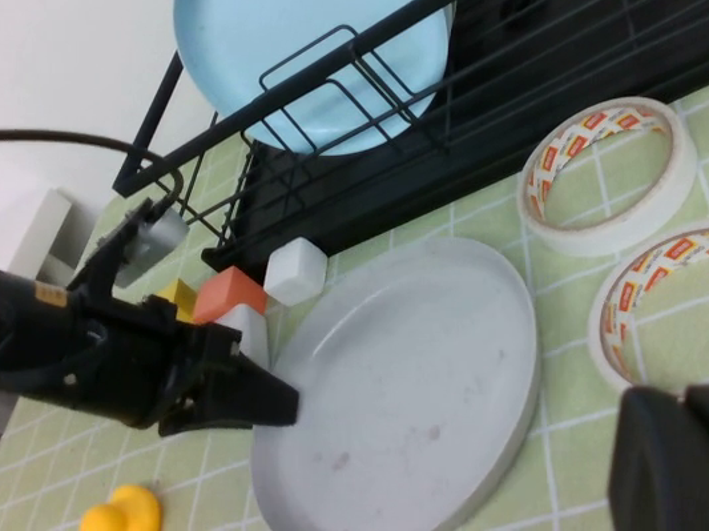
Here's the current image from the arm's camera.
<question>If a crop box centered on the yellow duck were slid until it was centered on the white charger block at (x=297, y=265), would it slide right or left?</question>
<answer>right</answer>
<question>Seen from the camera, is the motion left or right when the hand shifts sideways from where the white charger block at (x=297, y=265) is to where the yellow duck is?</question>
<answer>left</answer>
